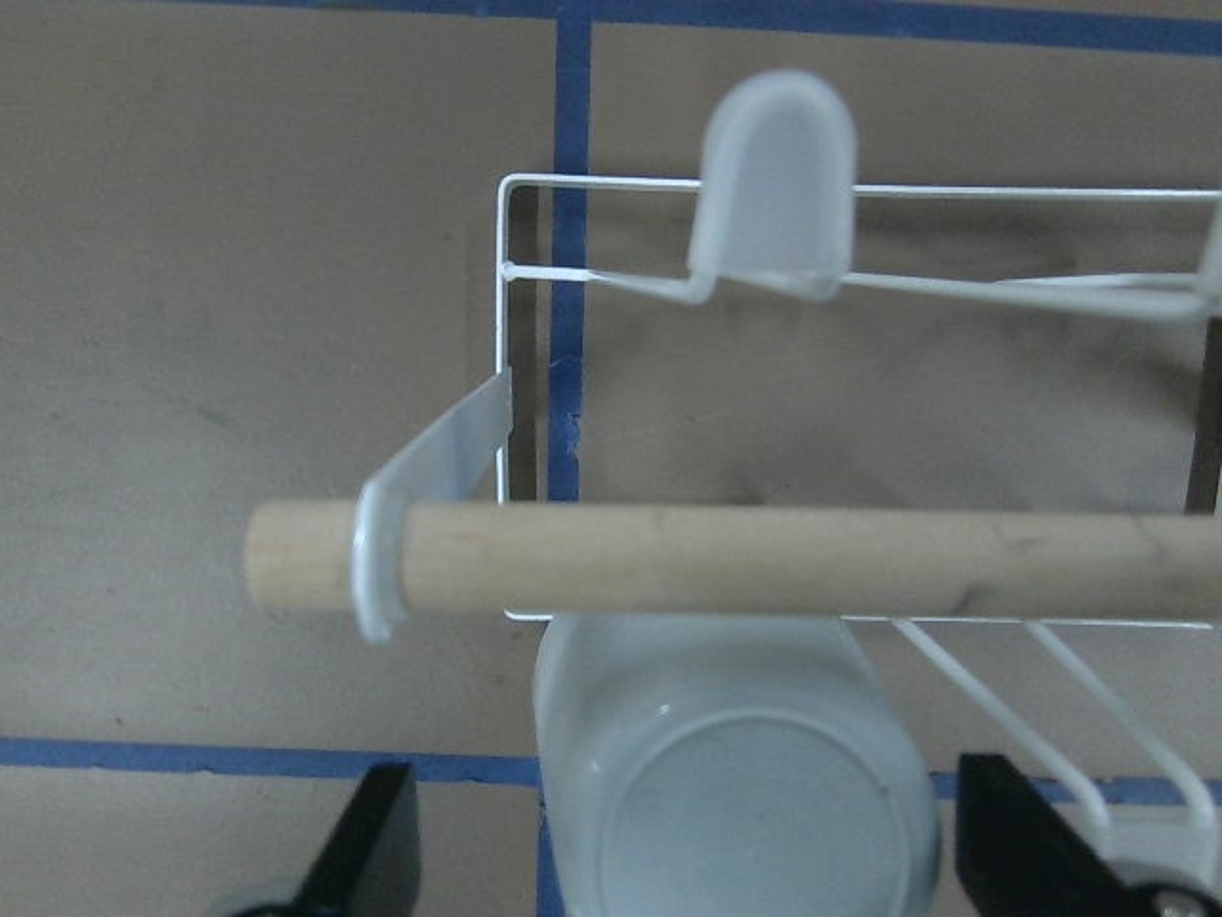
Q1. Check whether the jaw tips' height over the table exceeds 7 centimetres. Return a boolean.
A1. true

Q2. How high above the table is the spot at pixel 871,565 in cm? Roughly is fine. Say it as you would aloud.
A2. eighteen centimetres

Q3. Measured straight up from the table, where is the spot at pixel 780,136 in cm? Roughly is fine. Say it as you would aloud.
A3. sixteen centimetres

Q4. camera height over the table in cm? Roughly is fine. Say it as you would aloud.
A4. twenty-seven centimetres

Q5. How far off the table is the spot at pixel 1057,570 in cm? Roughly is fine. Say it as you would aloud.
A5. eighteen centimetres

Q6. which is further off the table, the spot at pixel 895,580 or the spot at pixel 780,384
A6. the spot at pixel 895,580

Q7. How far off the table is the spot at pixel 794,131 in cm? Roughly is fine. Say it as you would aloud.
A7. sixteen centimetres

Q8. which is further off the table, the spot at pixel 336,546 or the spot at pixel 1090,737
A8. the spot at pixel 336,546

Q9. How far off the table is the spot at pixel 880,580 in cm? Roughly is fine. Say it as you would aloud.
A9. eighteen centimetres

